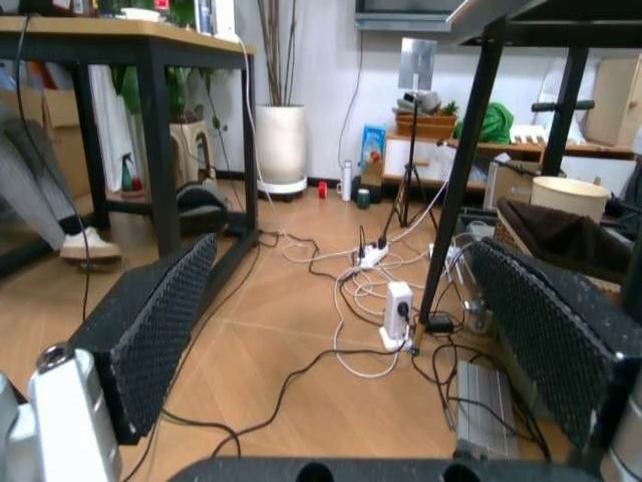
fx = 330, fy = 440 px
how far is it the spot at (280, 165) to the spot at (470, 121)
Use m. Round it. approximately 1.55 m
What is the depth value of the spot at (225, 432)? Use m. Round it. approximately 0.82 m
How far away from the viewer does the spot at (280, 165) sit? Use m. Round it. approximately 2.19 m
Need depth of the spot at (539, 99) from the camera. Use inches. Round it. approximately 87 in
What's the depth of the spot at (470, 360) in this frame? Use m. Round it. approximately 1.02 m
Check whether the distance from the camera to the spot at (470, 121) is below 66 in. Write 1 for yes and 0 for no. 1
